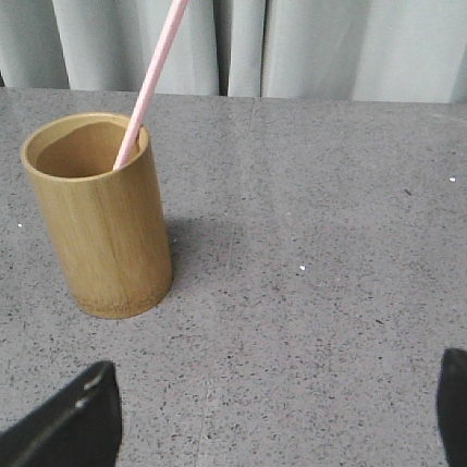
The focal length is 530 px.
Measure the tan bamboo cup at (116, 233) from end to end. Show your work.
Actual size ≈ 14.7 cm
Opposite edges: (74, 116), (145, 310)
Size in the image = √((145 − 74)² + (310 − 116)²) = 207 px
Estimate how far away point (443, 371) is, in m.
0.110
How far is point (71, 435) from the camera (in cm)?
8.8
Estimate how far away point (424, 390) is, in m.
0.365
